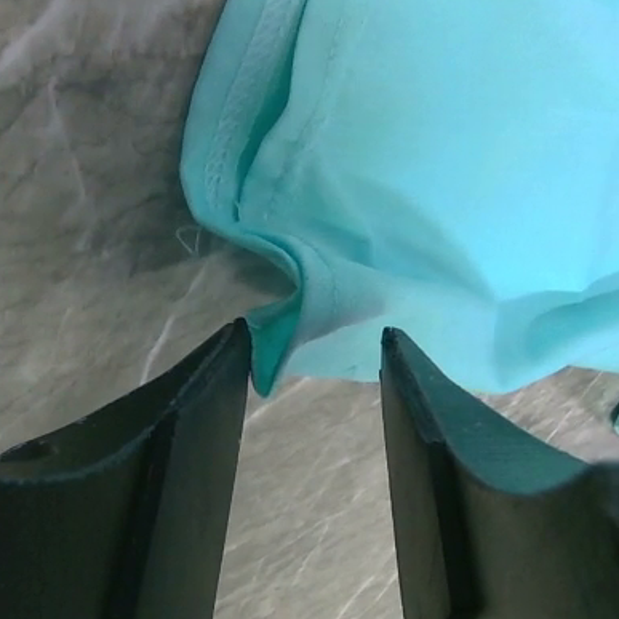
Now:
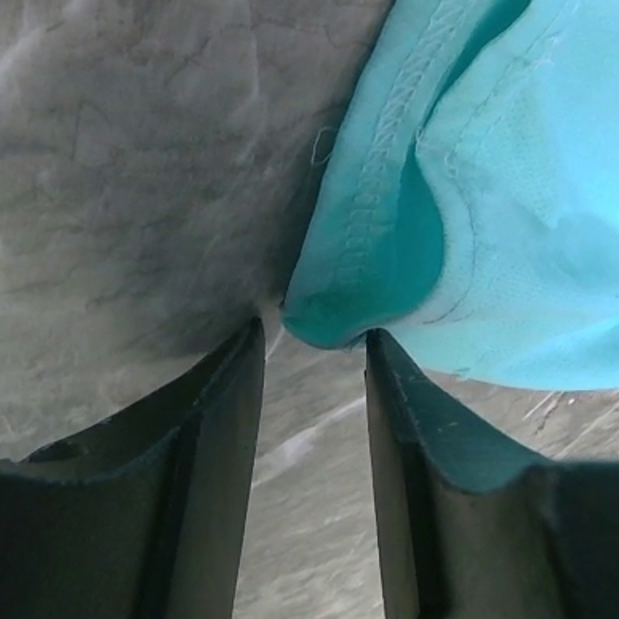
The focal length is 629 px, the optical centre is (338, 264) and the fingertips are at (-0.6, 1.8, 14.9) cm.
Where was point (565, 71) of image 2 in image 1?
[341, 145]
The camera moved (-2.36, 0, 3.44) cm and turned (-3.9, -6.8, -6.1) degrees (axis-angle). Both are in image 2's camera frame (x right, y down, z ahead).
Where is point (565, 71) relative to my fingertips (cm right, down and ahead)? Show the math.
In image 1: (341, 145)
Lens distortion: small
Corrected for the turn = (341, 145) rotated by (3.9, 6.8, 6.1) degrees = (432, 104)
Disparity in x = 432 − 565 = -133 px
Pixels from centre = 432 − 338 = 94 px
Depth = (focal length × move right − pixels from centre × move ahead) / disparity = (629 × (-2.36) − 94 × 3.44) / (-133) = (-1484.44 − 323.36) / (-133) = -1807.8 / (-133) = 13.6 cm
Right of the camera = (x − centre x) × depth / focal length = (565 − 338) × 13.6 / 629 = 4.9 cm
Down from the camera = (y − centre y) × depth / focal length = (71 − 264) × 13.6 / 629 = -4.2 cm
From the fingertips = (right, down, depth) − fingertips = (4.9, -4.2, 13.6) − (-0.6, 1.8, 14.9) = (5.5, -6.0, -1.3) cm
Between the fingers? no
